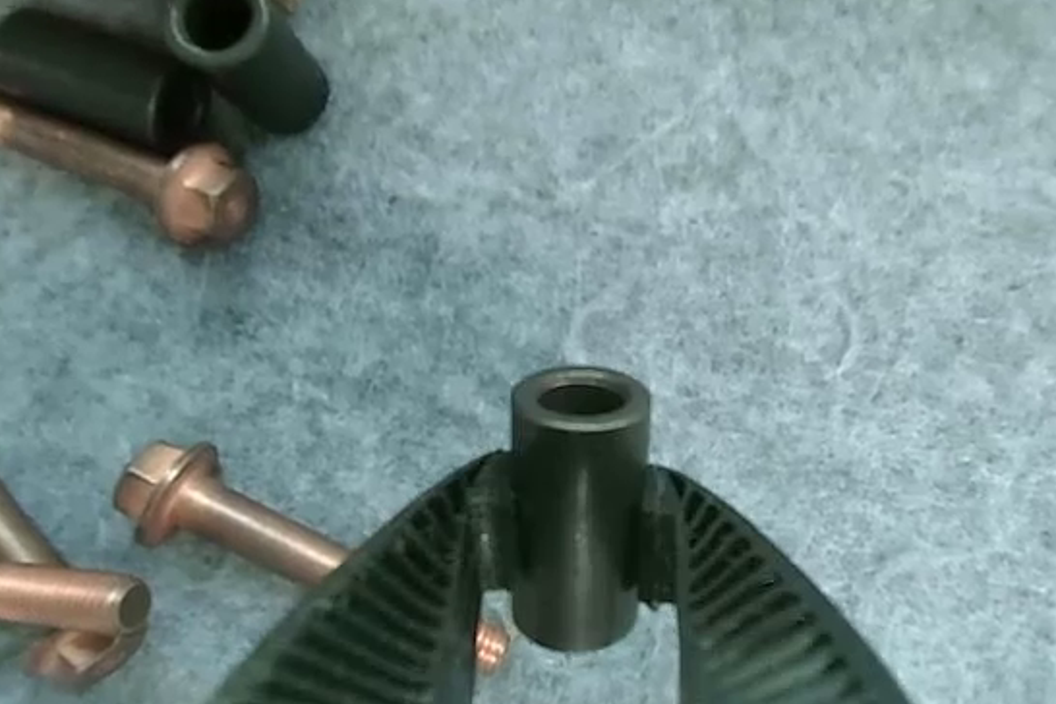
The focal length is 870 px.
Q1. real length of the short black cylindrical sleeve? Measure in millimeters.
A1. about 38mm

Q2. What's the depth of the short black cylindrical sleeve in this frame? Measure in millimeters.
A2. about 111mm

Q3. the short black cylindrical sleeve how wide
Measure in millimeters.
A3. about 16mm

